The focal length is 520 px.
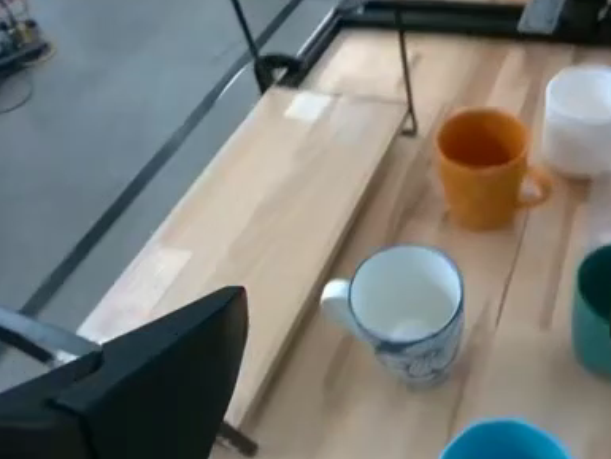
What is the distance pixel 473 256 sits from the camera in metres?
0.492

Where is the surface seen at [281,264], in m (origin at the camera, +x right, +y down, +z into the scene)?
(-0.021, 0.033, 0.495)

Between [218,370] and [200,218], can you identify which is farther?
[200,218]

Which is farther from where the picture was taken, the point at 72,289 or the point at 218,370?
the point at 72,289

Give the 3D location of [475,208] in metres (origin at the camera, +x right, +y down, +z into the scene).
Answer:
(0.164, -0.020, 0.480)

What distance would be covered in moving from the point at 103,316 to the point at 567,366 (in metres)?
0.421

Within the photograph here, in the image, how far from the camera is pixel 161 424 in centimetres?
7.9

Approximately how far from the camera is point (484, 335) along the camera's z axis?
1.441 feet

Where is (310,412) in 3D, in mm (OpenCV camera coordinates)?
(5, 155, 444)

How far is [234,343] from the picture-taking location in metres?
0.103

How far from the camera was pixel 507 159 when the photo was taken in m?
0.491

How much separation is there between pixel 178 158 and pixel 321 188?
168.9 centimetres

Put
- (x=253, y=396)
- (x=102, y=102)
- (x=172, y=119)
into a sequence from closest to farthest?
(x=253, y=396) → (x=172, y=119) → (x=102, y=102)

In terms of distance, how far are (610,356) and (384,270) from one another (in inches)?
6.98

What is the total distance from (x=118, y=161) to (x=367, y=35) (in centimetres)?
166.5

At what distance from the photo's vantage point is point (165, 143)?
221.2cm

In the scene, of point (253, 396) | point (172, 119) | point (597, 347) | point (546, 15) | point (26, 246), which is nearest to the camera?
point (597, 347)

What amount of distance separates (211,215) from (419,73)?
35.2 centimetres

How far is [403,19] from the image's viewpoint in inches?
30.16

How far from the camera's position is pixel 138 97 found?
2.500 meters

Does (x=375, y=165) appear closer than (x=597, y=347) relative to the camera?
No

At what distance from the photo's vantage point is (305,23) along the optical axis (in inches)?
101.04

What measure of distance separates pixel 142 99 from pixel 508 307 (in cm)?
233.2
